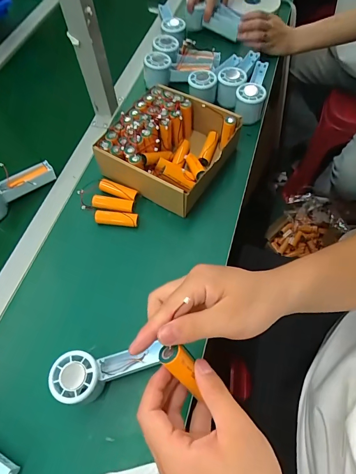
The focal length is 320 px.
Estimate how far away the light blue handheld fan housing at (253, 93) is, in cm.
66.6
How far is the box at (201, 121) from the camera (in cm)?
58.1
